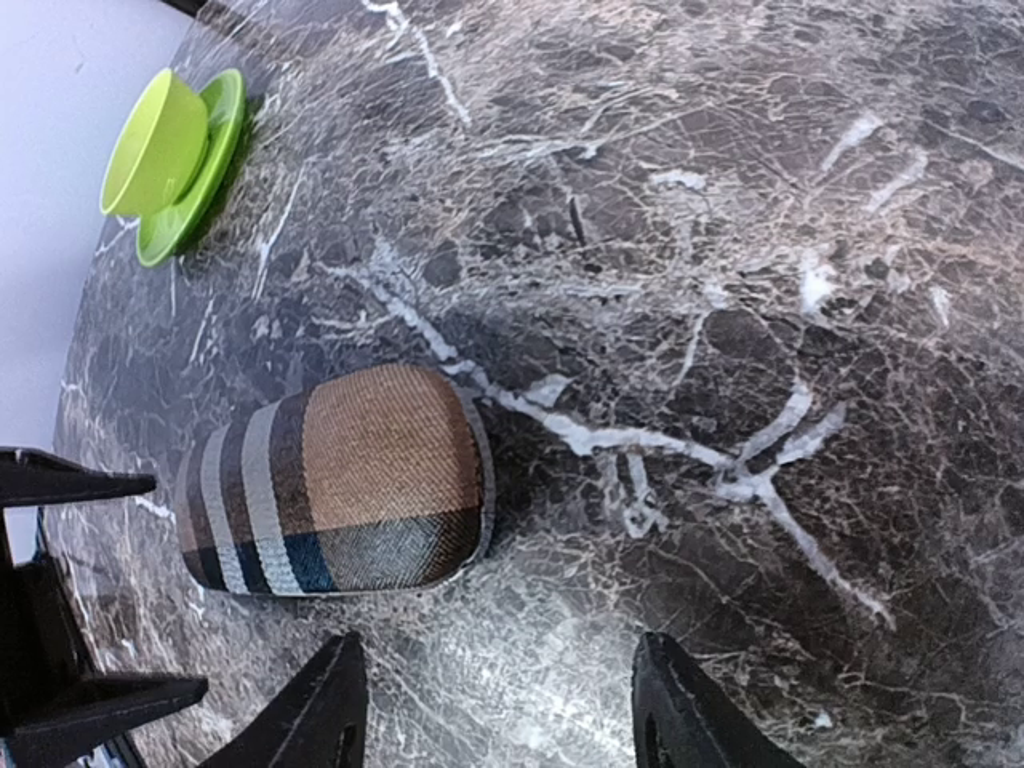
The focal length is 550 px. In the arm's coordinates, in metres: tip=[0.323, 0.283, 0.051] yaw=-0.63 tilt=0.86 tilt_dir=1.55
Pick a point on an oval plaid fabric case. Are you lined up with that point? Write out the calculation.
Oval plaid fabric case: pixel (354, 487)
Spot straight below the gripper: (593, 623)
Offset right in the picture: about -0.047 m
Offset up in the picture: about 0.035 m
Picture right, in the arm's axes = (cos(yaw), sin(yaw)) = (cos(-0.63), sin(-0.63)) = (0.808, -0.589)
Picture up, in the arm's axes = (-sin(yaw), cos(yaw)) = (0.589, 0.808)
Move = offset right * picture right + offset up * picture up = -0.047 * (0.808, -0.589) + 0.035 * (0.589, 0.808) = (-0.017, 0.056) m
New position = tip + move = (0.323, 0.283) + (-0.017, 0.056) = (0.306, 0.339) m
Length of the move = sqrt((-0.017)^2 + 0.056^2) = 0.059 m
Lined up (within 0.02 m)? 0.059 >= 0.02, so no
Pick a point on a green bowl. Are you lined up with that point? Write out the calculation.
Green bowl: pixel (162, 143)
Spot straight below the gripper: (593, 623)
Offset right in the picture: about -0.252 m
Offset up in the picture: about 0.243 m
Picture right, in the arm's axes = (cos(yaw), sin(yaw)) = (cos(-0.63), sin(-0.63)) = (0.808, -0.589)
Picture up, in the arm's axes = (-sin(yaw), cos(yaw)) = (0.589, 0.808)
Move = offset right * picture right + offset up * picture up = -0.252 * (0.808, -0.589) + 0.243 * (0.589, 0.808) = (-0.060, 0.345) m
New position = tip + move = (0.323, 0.283) + (-0.060, 0.345) = (0.263, 0.628) m
Length of the move = sqrt((-0.060)^2 + 0.345^2) = 0.350 m
Lined up (within 0.02 m)? 0.350 >= 0.02, so no
